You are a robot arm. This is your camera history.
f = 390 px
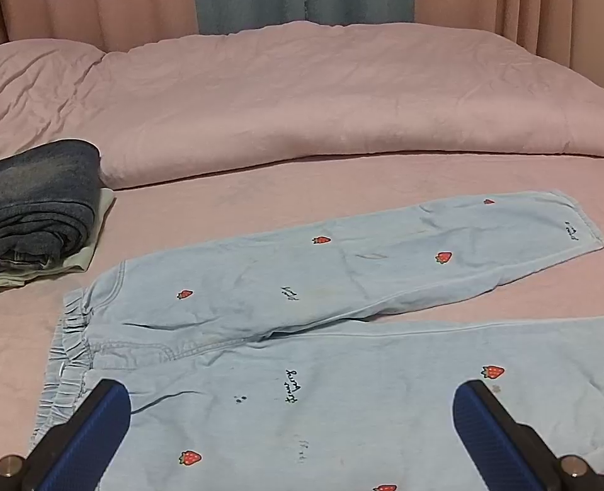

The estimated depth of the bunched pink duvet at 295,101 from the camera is 61.3 cm.
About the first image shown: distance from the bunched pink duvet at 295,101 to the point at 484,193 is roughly 33.4 cm
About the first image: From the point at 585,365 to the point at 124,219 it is 62.3 cm.
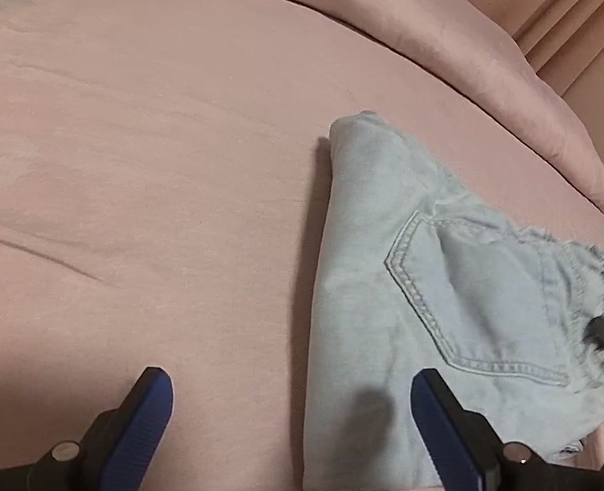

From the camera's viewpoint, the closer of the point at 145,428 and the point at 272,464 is the point at 145,428.
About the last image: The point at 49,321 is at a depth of 12.0 cm.
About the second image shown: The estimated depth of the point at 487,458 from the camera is 6.7 cm.
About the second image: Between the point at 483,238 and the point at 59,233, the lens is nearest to the point at 59,233.
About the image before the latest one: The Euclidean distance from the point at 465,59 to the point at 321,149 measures 54.4 cm.
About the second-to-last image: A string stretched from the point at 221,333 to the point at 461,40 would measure 108.7 cm.
